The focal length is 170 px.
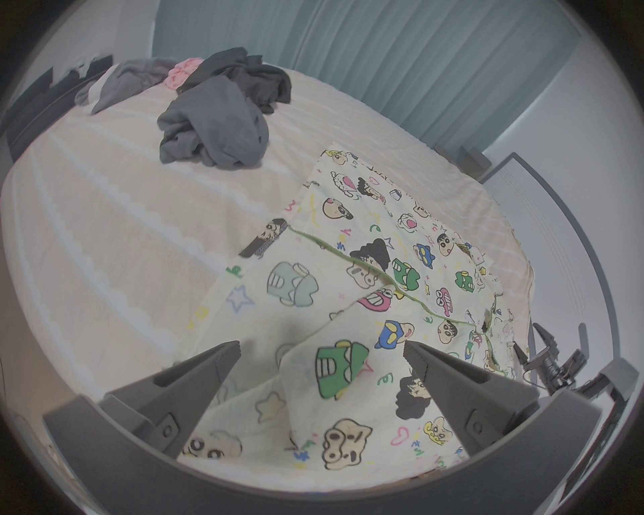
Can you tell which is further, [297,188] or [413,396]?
[297,188]

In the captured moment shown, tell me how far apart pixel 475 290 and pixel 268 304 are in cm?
37.2

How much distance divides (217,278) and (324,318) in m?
0.10

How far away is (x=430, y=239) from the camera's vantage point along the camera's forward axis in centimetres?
29.2

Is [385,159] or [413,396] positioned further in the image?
[385,159]

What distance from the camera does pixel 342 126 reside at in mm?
422

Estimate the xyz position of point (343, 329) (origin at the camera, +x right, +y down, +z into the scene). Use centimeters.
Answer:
(2.0, 6.4, 14.8)

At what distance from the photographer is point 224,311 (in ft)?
0.40

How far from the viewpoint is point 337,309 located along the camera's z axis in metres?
0.16

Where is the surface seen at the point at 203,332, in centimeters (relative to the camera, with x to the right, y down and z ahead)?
(-8.7, 5.6, 10.7)

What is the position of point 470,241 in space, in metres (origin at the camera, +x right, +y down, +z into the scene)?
(0.420, -0.046, 0.395)

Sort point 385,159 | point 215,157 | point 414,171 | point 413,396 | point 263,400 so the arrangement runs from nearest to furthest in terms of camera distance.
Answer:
point 263,400
point 413,396
point 215,157
point 385,159
point 414,171

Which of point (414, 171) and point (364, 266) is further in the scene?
point (414, 171)

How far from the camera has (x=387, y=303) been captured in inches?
7.00

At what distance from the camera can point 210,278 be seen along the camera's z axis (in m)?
0.13

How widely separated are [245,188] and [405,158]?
0.54 m

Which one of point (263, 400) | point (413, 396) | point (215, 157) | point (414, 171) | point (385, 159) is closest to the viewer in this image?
point (263, 400)

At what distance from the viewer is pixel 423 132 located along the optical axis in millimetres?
1118

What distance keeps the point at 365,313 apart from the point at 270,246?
0.373ft

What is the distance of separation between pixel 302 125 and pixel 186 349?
0.43m

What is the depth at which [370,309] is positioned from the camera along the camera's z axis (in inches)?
6.59

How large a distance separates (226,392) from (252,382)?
20 millimetres

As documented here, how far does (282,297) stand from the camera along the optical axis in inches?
5.70
